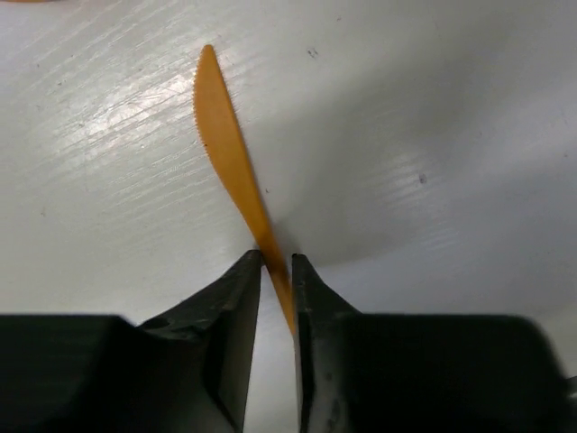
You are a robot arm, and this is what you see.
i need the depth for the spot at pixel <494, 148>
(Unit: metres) 0.130 metres
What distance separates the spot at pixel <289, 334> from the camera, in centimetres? 16.7 centimetres
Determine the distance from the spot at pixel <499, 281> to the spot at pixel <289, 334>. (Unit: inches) 3.8 inches
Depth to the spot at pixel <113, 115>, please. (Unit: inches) 5.0 inches
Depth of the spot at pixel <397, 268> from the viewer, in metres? 0.151 metres
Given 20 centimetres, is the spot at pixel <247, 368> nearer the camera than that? yes
